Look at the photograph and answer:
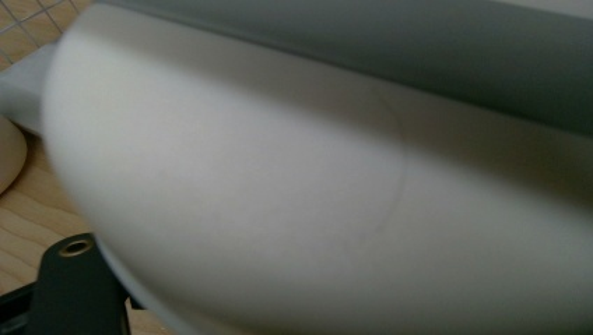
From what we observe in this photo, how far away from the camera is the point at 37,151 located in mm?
216

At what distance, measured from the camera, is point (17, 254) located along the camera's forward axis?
0.17m

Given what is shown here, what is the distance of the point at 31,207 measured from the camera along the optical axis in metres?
0.19

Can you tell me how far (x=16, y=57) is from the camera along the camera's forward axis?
0.29 m

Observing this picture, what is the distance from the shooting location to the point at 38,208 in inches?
7.36

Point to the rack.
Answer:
[25, 24]

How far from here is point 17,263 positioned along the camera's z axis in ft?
0.55

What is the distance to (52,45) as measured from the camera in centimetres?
27.2

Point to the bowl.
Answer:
(266, 203)

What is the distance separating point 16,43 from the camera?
30.5 cm
